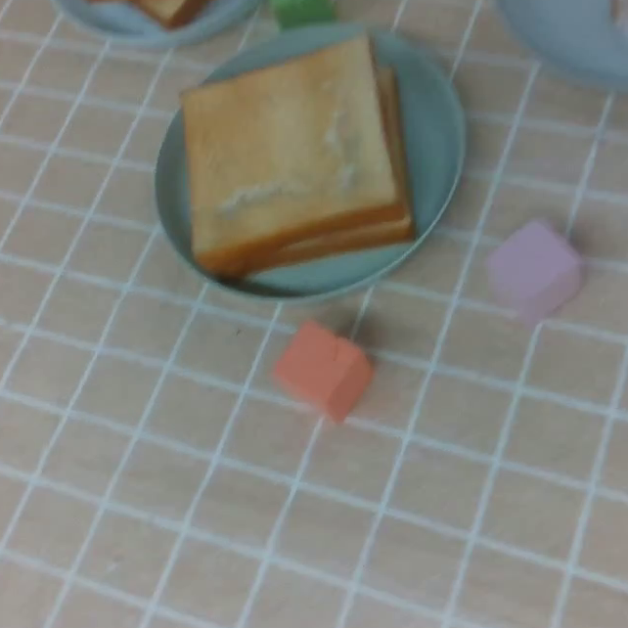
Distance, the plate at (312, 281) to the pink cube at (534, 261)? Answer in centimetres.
Around 13.0 centimetres.
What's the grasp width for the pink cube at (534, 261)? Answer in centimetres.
Around 4.6 centimetres, I'd say.
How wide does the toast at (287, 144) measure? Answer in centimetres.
Around 11.5 centimetres across.
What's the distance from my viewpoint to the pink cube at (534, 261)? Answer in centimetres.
Approximately 44.8 centimetres.
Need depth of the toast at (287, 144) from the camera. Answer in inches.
I'd estimate 19.4 inches.
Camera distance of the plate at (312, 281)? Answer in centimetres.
Around 50.6 centimetres.
